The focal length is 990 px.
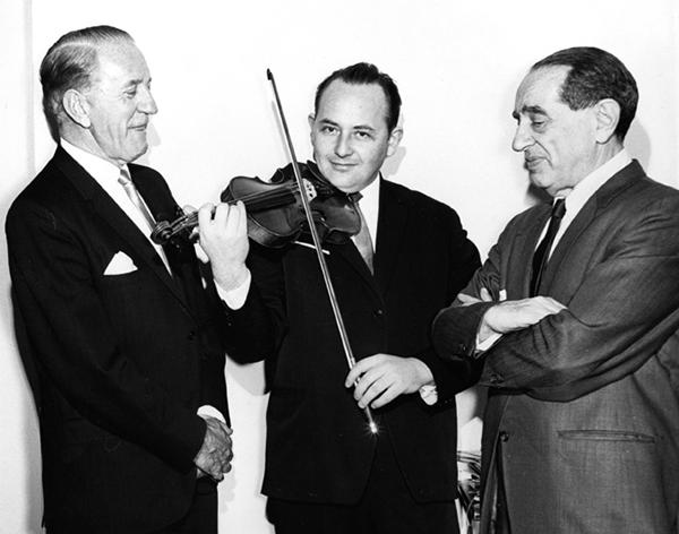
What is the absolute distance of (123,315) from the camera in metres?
2.49

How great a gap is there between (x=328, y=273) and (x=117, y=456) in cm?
78

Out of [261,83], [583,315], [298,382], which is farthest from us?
[261,83]

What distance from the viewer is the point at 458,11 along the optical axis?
11.9 ft

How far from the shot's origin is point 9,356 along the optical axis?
3174 millimetres

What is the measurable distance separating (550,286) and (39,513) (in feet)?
6.01

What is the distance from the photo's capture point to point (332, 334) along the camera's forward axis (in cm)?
281

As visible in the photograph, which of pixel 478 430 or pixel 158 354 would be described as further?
pixel 478 430

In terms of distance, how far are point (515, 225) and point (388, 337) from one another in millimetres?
476

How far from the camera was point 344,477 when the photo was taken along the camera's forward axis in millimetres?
2680

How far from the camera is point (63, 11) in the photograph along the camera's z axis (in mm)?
3201

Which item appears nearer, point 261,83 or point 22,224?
point 22,224

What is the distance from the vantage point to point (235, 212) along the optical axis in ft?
8.29

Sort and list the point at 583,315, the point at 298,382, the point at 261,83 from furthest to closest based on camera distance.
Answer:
the point at 261,83, the point at 298,382, the point at 583,315

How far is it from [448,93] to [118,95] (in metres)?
1.43

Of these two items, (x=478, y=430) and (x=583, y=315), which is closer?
(x=583, y=315)

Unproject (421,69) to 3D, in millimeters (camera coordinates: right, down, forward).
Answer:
(298, -718, 3600)

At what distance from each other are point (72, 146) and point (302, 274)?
0.72m

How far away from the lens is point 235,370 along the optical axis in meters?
3.41

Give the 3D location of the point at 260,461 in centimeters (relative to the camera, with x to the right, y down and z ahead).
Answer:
(-27, 67, 342)

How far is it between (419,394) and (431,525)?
361mm

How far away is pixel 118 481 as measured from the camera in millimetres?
2420

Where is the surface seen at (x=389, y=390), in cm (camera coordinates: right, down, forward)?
(13, 33, 264)
